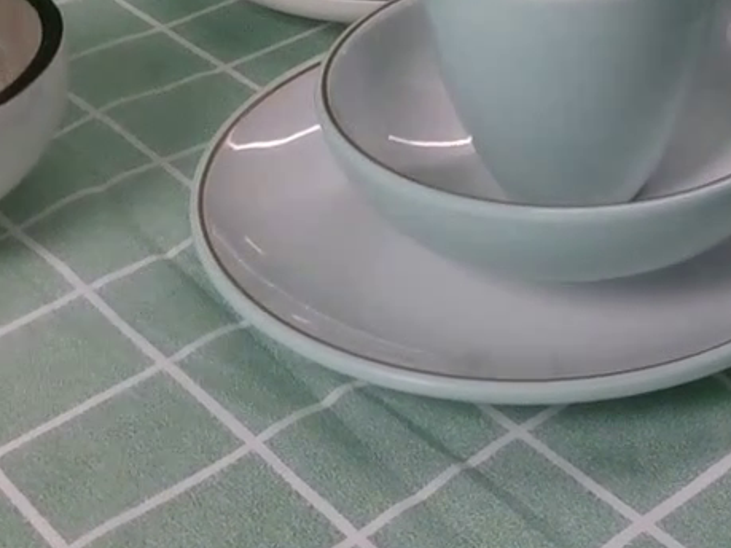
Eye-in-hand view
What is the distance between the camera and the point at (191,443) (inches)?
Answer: about 13.2 in
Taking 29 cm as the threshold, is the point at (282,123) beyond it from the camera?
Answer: yes
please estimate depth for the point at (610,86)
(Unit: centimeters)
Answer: about 33.2 cm
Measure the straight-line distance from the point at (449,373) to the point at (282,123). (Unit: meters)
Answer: about 0.122 m
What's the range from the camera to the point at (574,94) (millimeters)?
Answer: about 333 mm
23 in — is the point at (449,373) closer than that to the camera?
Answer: yes
